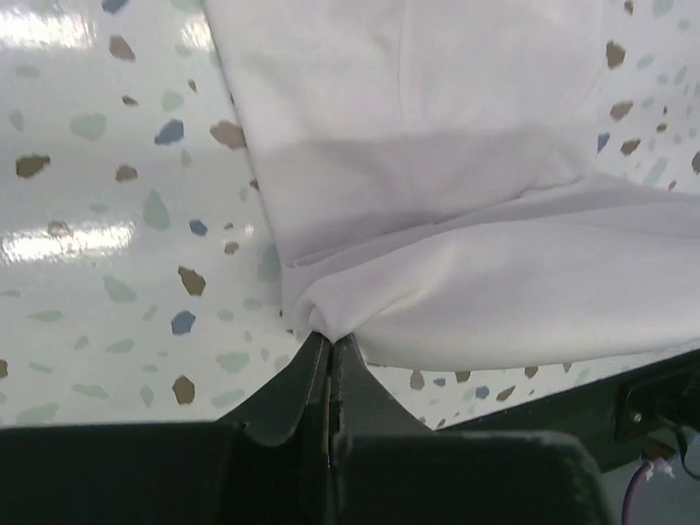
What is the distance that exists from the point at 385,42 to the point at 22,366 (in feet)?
0.84

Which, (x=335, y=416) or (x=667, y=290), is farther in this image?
(x=667, y=290)

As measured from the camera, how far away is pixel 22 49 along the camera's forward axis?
177 millimetres

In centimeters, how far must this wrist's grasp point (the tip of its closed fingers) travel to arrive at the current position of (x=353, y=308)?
1.2

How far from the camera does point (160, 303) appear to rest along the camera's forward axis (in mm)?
233

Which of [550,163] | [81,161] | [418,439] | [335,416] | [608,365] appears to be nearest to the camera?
[418,439]

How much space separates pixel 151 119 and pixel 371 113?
11.2 centimetres

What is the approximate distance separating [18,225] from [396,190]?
0.636 feet

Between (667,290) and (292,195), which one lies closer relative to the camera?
(667,290)

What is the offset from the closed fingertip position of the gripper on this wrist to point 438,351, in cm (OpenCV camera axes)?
(3.8, 0.8, 1.1)

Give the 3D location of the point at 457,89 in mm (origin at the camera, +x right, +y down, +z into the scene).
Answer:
(59, -104, 249)

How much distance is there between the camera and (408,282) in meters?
0.16

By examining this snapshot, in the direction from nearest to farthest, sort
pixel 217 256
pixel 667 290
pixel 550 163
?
pixel 667 290, pixel 217 256, pixel 550 163

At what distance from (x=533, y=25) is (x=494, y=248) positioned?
0.17 m

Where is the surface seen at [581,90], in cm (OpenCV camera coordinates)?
(14.9, -11.6, 27.9)

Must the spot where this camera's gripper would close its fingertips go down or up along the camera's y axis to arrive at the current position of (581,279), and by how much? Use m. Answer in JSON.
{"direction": "up", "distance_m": 0.019}

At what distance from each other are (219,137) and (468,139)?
14.7cm

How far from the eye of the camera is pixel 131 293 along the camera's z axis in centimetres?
22.6

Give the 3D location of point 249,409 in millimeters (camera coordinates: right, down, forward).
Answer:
(-20, 27, 79)

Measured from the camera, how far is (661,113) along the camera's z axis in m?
0.31

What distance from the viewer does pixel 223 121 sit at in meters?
0.21

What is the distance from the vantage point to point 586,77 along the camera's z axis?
0.28 metres

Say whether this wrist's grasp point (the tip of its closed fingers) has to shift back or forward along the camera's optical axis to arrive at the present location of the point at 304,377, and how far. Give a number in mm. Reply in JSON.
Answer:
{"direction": "back", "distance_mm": 52}

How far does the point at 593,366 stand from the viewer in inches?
15.40

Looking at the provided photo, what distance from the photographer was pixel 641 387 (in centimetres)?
41.5

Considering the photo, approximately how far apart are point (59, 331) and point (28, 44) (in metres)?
0.14
